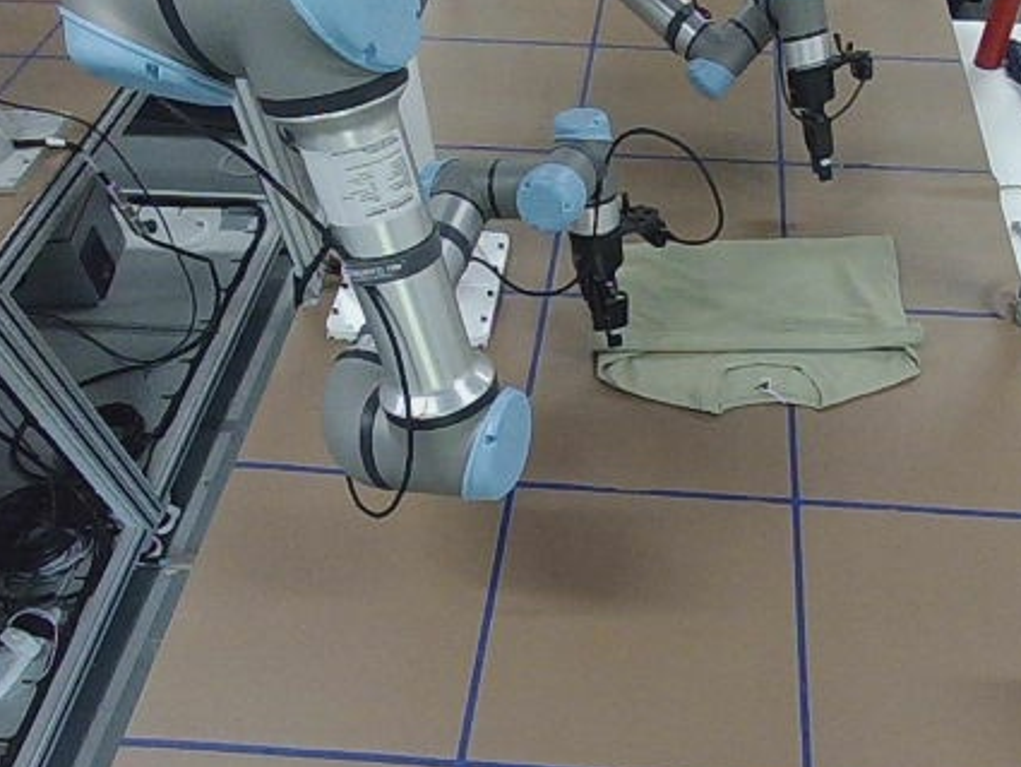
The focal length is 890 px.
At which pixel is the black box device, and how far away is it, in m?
(82, 260), 2.419 m
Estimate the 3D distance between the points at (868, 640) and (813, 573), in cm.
11.4
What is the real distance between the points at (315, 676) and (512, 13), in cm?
166.1
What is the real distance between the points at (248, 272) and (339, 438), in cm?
197.1
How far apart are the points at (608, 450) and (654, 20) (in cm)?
77.6
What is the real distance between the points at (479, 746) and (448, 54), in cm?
156.1
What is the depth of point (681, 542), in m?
1.193
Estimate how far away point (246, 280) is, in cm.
256.6
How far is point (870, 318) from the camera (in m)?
1.420
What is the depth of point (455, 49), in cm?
193.7
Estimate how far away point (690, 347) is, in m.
1.395
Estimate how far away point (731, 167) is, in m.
1.693
